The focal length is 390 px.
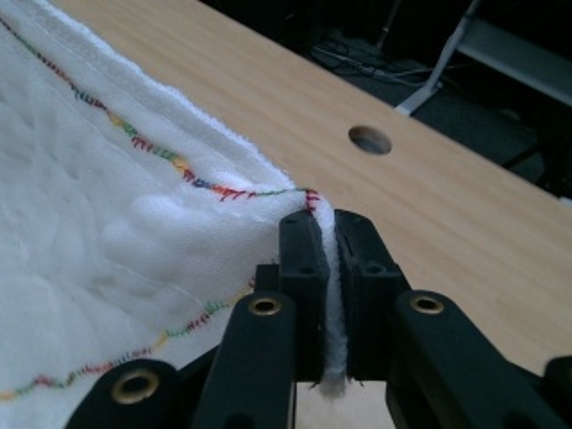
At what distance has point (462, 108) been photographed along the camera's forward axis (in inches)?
76.87

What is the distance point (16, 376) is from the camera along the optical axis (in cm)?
20.7

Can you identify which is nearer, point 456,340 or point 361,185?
point 456,340

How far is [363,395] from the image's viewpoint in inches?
9.41

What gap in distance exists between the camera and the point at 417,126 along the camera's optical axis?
460mm

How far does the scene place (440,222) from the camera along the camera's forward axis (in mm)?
358

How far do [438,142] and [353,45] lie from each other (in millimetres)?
1890

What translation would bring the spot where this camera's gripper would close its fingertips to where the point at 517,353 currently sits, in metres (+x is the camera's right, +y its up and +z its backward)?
(0.161, -0.096, -0.172)

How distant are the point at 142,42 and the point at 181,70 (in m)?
0.069

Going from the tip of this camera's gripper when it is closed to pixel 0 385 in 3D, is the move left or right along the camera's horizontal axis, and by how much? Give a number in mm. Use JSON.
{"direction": "left", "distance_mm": 159}

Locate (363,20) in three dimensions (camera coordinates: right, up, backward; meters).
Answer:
(0.426, 1.061, -2.111)

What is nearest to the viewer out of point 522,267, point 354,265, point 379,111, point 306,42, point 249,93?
point 354,265

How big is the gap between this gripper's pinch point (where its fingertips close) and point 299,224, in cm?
1.5

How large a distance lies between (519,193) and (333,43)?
189.9 centimetres

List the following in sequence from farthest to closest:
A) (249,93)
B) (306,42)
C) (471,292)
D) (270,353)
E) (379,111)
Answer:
(306,42)
(379,111)
(249,93)
(471,292)
(270,353)

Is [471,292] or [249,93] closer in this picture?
[471,292]

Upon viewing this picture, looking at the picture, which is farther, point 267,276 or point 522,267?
point 522,267

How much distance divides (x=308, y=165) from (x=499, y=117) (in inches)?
78.39

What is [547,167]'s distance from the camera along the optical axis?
1007 mm

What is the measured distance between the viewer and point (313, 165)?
37.0 centimetres

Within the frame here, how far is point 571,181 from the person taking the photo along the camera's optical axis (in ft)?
3.106

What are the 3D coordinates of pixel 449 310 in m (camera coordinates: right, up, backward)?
(0.028, -0.017, -0.067)

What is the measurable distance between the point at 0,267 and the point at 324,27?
208.4 centimetres

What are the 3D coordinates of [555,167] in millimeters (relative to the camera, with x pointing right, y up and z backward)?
(695, 122, -987)

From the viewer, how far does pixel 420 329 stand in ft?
0.205

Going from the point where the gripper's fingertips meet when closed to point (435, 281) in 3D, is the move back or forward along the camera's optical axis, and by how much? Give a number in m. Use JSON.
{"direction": "forward", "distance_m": 0.199}
